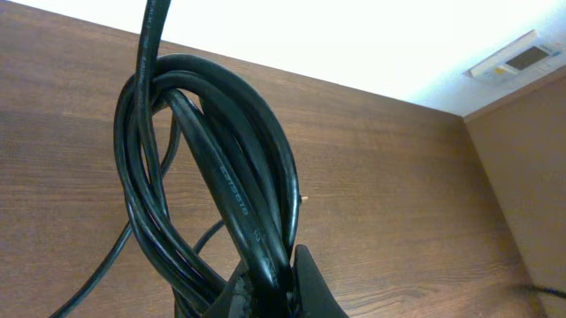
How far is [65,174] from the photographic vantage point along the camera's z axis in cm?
30.1

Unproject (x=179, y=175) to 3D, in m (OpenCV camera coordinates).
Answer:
(-0.132, 0.020, 0.361)

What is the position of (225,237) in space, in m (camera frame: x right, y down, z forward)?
(-0.073, 0.098, 0.362)

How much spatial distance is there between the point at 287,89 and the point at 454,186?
0.47 metres

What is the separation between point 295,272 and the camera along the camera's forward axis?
0.239 feet

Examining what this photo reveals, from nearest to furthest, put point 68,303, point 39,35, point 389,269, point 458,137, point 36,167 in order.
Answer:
point 68,303 < point 36,167 < point 39,35 < point 389,269 < point 458,137

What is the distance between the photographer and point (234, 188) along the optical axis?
0.08m

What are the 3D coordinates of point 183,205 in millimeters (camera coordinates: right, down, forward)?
(-122, 56, 350)

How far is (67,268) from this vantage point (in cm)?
27.3

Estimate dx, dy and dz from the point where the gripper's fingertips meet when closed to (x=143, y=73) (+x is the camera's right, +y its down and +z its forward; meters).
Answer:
(-0.046, -0.063, 0.001)

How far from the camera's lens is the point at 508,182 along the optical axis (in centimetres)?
75.4

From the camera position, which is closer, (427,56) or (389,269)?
(389,269)

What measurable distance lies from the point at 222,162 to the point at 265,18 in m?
0.40

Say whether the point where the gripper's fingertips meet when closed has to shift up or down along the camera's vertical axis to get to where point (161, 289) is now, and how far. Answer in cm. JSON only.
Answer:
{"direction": "down", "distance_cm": 10.5}

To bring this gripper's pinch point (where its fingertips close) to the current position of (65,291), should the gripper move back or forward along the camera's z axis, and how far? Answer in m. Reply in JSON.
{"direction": "forward", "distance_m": 0.171}

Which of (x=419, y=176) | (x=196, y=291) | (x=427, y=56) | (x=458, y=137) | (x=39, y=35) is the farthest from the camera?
(x=458, y=137)

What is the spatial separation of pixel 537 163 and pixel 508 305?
35.0 cm

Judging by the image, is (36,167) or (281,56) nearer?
(36,167)

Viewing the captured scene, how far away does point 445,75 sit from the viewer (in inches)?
24.83

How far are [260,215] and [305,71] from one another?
1.650ft

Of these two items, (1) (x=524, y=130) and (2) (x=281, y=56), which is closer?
(2) (x=281, y=56)

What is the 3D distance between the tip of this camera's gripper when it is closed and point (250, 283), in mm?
28

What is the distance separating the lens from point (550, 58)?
61.6 cm

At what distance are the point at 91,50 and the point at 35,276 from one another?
271mm

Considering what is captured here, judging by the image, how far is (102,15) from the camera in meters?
0.38

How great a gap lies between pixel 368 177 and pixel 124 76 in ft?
1.40

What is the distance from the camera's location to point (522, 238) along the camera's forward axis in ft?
2.36
